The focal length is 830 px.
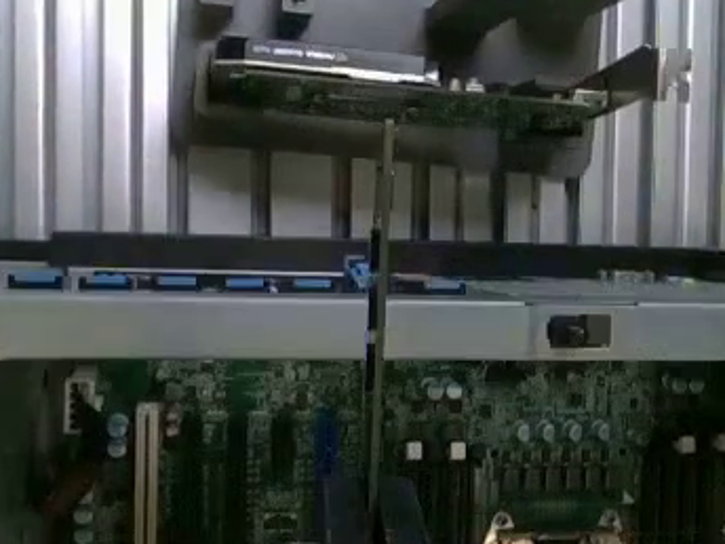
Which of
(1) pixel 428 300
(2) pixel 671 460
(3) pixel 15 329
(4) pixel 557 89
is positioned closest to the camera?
(3) pixel 15 329

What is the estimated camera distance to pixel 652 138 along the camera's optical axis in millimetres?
440

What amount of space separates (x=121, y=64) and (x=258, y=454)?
0.192 metres

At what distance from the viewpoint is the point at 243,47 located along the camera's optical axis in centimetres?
31.5

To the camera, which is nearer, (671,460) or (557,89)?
(557,89)

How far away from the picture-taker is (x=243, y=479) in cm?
37.6

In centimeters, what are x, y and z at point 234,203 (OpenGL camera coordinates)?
(-6.1, 3.3, -39.3)

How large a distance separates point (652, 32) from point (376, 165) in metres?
0.162

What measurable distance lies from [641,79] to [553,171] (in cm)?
11.7

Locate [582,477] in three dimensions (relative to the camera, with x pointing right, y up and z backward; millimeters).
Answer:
(107, -101, -415)

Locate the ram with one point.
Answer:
(380, 302)

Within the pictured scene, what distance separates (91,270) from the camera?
0.363 m

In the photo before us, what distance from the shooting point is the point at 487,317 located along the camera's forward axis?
0.243 metres

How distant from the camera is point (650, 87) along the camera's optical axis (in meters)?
0.303

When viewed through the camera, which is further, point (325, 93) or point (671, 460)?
point (671, 460)

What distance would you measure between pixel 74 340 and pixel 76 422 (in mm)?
139

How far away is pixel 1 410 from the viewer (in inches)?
10.23

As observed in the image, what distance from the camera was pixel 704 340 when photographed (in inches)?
10.17
